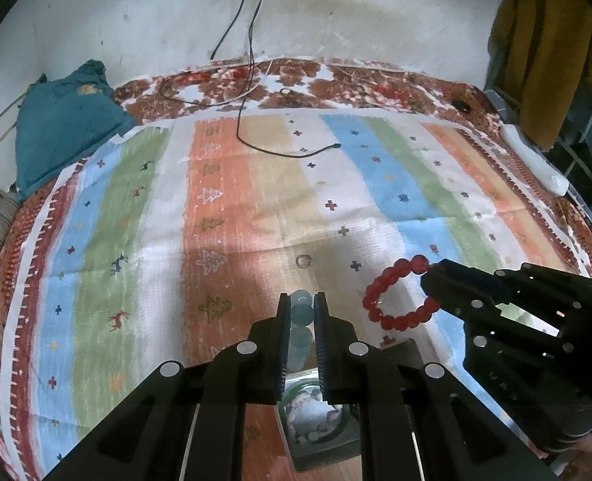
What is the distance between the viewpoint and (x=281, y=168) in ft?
1.447

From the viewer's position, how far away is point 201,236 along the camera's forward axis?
0.334 meters

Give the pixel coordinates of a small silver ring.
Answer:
[303,261]

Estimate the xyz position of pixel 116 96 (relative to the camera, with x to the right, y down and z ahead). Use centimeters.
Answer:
(-63.8, -50.7, 59.2)

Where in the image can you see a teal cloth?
(62, 119)

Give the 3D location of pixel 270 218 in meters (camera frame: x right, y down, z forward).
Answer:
(-0.037, -0.032, 0.367)

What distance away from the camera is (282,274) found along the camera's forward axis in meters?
0.314

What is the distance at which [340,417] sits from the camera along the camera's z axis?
0.689ft

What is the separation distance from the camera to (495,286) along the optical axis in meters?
0.112

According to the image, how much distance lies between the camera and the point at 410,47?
0.736m

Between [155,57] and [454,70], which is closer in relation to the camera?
[155,57]

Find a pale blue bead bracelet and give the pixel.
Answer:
(299,331)

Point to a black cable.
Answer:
[277, 153]

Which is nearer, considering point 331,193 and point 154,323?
point 154,323

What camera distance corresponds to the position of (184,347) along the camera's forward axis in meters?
0.238

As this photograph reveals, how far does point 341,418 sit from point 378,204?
32.9 centimetres

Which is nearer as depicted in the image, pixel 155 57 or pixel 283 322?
pixel 283 322

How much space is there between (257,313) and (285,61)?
2.788 ft

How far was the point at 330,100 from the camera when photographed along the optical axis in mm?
660

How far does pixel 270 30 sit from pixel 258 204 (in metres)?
0.743

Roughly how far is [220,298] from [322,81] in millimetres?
759
